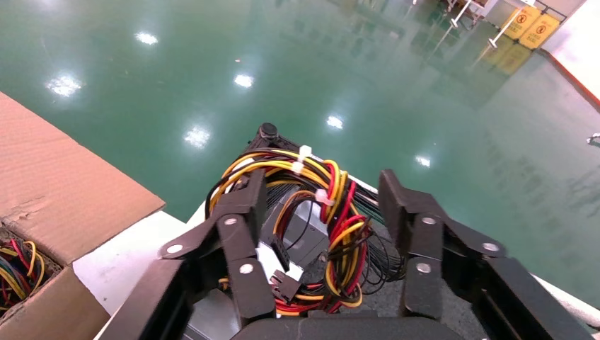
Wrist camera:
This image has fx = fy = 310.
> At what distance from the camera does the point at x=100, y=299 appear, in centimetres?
about 28 centimetres
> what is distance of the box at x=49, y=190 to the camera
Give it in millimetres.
about 315 millimetres
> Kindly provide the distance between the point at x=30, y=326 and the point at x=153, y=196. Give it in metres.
about 0.17 metres
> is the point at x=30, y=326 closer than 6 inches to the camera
no
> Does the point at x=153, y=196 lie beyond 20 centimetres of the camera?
yes
